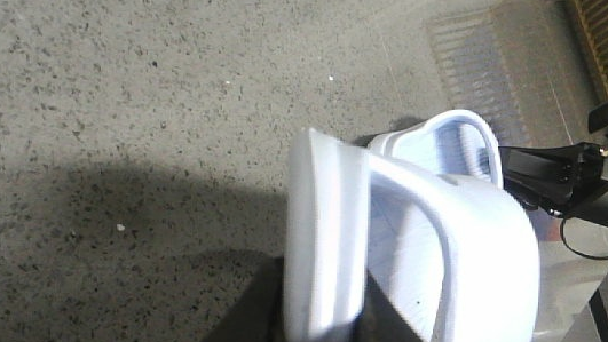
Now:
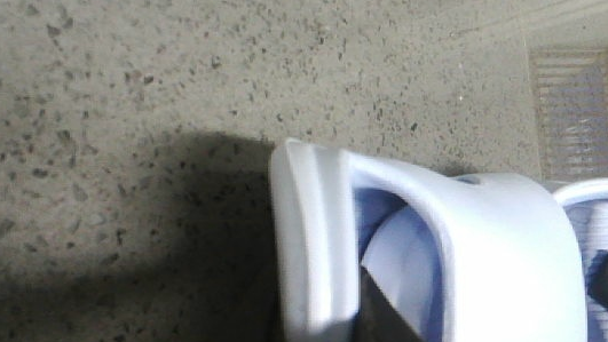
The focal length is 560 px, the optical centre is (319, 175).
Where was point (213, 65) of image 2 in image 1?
[162, 127]
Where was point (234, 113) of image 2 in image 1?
[180, 152]
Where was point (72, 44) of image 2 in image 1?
[87, 137]
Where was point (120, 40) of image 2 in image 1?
[110, 128]
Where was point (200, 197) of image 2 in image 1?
[172, 205]
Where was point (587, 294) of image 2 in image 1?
hidden
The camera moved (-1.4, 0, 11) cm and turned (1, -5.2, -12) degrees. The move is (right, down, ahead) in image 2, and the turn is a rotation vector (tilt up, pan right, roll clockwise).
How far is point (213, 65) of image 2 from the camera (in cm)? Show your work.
Match in image 1: (162, 127)
Lens distortion: small
Without the rotation = (162, 127) rotated by (-1, 5.2, 12) degrees = (227, 112)
Disparity in y = 112 - 65 = 47 px
Pixels from centre = 112 - 175 = -63 px
Depth = (focal length * move down - pixels from centre * move ahead) / disparity = (560 * 0 - (-63) * 11) / 47 = (0 - (-693)) / 47 = 693 / 47 = 14.7 cm
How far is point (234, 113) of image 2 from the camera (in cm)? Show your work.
Match in image 1: (180, 152)
Lens distortion: small
Without the rotation = (180, 152) rotated by (-1, 5.2, 12) degrees = (239, 139)
Disparity in y = 139 - 113 = 26 px
Pixels from centre = 139 - 175 = -36 px
Depth = (focal length * move down - pixels from centre * move ahead) / disparity = (560 * 0 - (-36) * 11) / 26 = (0 - (-396)) / 26 = 396 / 26 = 15.2 cm
